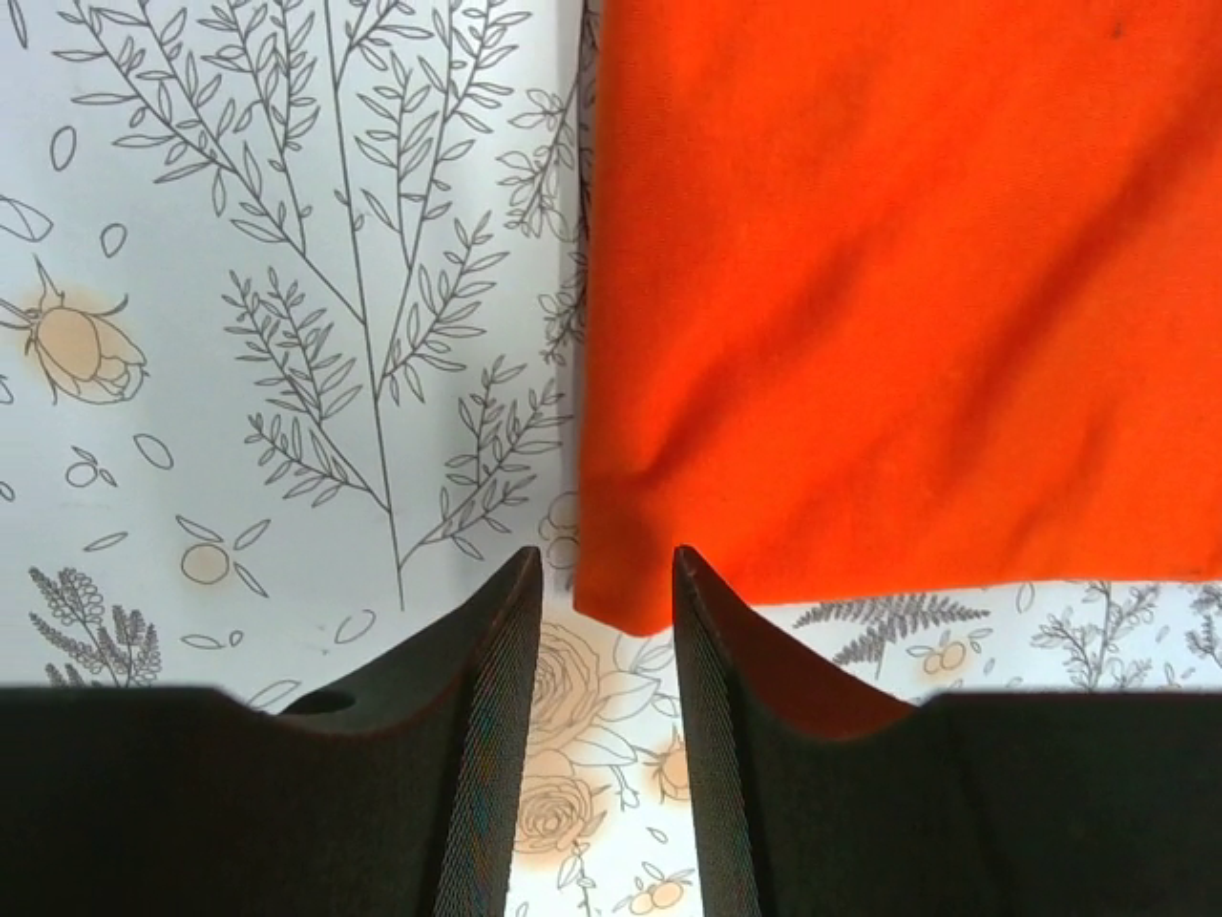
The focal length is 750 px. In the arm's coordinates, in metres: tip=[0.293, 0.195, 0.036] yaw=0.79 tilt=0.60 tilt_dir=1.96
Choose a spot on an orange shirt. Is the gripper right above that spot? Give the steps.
Orange shirt: at (905, 348)
Going straight down, the gripper lands at: (582, 525)
Error right in the image ≈ 0.072 m
Error up in the image ≈ 0.038 m
Image right, in the arm's axes = (cos(yaw), sin(yaw)) = (cos(0.79), sin(0.79)) = (0.704, 0.710)
Image up, in the arm's axes = (-sin(yaw), cos(yaw)) = (-0.710, 0.704)
Move = error right · image right + error up · image up = 0.072 · (0.704, 0.710) + 0.038 · (-0.710, 0.704) = (0.024, 0.078) m
Target = tip + move = (0.293, 0.195) + (0.024, 0.078) = (0.317, 0.273) m
Distance to move = √(0.024² + 0.078²) = 0.082 m
Lined up (within 0.02 m)? 0.082 ≥ 0.02, so no
